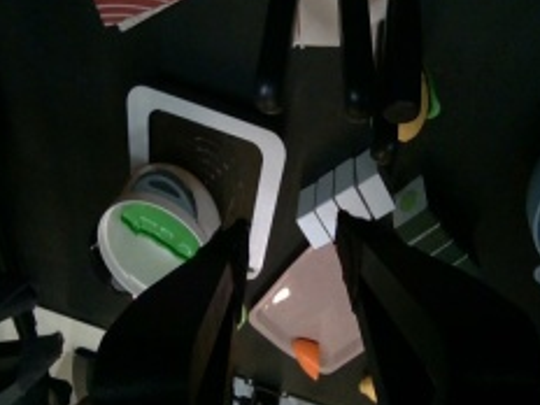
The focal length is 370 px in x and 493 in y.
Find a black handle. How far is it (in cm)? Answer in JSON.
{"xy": [354, 5], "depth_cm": 15.7}
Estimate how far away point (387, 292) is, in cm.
9.9
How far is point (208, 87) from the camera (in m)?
0.36
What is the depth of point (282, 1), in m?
0.16
